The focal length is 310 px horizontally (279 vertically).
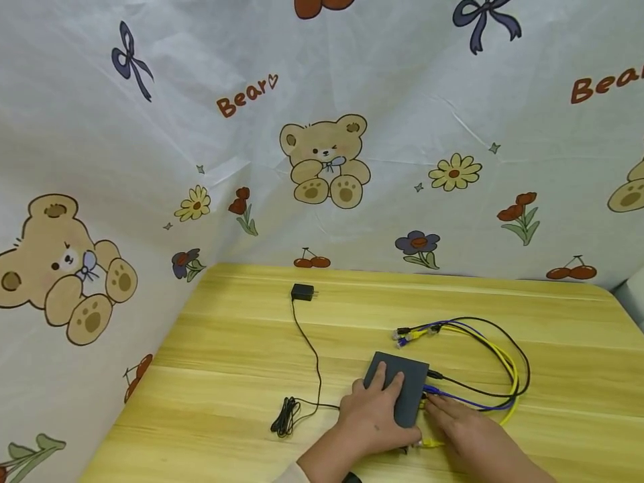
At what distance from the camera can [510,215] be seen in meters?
0.653

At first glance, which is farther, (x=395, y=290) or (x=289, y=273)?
(x=289, y=273)

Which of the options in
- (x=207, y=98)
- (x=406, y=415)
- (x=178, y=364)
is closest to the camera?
(x=406, y=415)

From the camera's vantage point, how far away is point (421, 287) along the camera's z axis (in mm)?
753

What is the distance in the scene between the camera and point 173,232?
24.48 inches

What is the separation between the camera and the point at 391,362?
0.586 metres

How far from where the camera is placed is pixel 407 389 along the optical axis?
528 mm

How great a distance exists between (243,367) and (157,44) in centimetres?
61.9

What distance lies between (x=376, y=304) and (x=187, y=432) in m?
0.449

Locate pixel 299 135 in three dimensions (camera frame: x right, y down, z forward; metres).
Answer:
(-0.040, -0.211, 0.564)

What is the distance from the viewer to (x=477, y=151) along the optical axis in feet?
1.791

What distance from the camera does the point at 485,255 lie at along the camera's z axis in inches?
29.11

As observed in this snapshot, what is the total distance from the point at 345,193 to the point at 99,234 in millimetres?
446

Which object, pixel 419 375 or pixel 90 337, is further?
pixel 419 375

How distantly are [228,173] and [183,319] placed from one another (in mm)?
382

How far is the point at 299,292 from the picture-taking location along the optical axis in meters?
0.748

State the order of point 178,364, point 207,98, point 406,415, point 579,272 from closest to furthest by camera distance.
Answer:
point 406,415
point 207,98
point 178,364
point 579,272

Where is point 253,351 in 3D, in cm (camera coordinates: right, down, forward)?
(-14.1, 25.0, 64.8)

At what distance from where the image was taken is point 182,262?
72.4 centimetres

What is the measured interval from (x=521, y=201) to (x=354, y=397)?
516 mm

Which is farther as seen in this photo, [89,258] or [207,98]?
[207,98]

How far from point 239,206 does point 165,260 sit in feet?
0.701

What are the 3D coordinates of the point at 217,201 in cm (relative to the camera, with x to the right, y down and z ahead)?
(-21.9, -9.4, 66.0)
